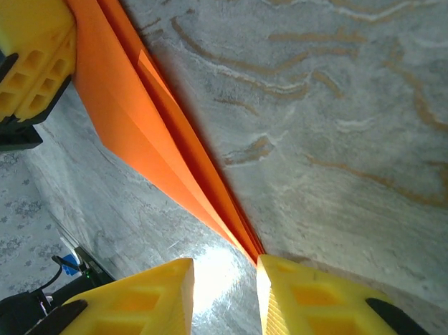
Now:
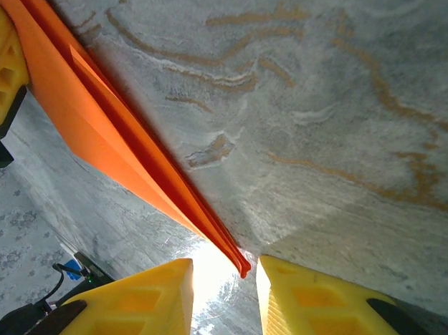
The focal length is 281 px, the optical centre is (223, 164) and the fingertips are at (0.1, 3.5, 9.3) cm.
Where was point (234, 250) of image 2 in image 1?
[257, 248]
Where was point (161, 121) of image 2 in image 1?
[205, 120]
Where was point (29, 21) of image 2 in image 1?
[95, 20]
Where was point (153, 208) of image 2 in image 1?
[175, 203]
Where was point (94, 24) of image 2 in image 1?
[156, 29]
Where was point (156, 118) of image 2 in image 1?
[201, 117]
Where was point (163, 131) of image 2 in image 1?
[206, 129]
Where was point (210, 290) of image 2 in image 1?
[219, 290]
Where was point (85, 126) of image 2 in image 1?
[124, 119]
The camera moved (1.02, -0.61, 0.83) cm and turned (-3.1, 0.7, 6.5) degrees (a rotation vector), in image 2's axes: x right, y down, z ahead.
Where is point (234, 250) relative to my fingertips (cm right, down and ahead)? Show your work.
Same point in image 1: (257, 248)
Lens distortion: small
Without the rotation = (257, 248) rotated by (3.1, -0.7, -6.5) degrees = (261, 228)
Parallax in x = 261 - 234 = 27 px
Pixels from centre = 261 - 223 = 38 px
Depth = (focal length · move right - pixels from centre · move ahead) / parallax = (281 · 1.02 - 38 · 0.83) / 27 = (286.62 - 31.54) / 27 = 255.08 / 27 = 9.4 cm
Right of the camera = (x - centre x) · depth / focal length = (234 - 223) · 9.4 / 281 = 0.4 cm
Down from the camera = (y - centre y) · depth / focal length = (250 - 164) · 9.4 / 281 = 2.9 cm
From the fingertips = (right, down, depth) - fingertips = (0.4, 2.9, 9.4) - (0.1, 3.5, 9.3) = (0.3, -0.6, 0.1) cm
Between the fingers? yes
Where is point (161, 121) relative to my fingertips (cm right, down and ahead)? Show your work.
Same point in image 1: (205, 120)
Lens distortion: small
Without the rotation = (205, 120) rotated by (3.1, -0.7, -6.5) degrees = (196, 107)
Parallax in x = 196 - 161 = 35 px
Pixels from centre = 196 - 223 = -27 px
Depth = (focal length · move right - pixels from centre · move ahead) / parallax = (281 · 1.02 - (-27) · 0.83) / 35 = (286.62 - (-22.41)) / 35 = 309.03 / 35 = 8.8 cm
Right of the camera = (x - centre x) · depth / focal length = (161 - 223) · 8.8 / 281 = -1.9 cm
Down from the camera = (y - centre y) · depth / focal length = (121 - 164) · 8.8 / 281 = -1.3 cm
From the fingertips = (right, down, depth) - fingertips = (-1.9, -1.3, 8.8) - (0.1, 3.5, 9.3) = (-2.0, -4.8, -0.5) cm
Between the fingers? no
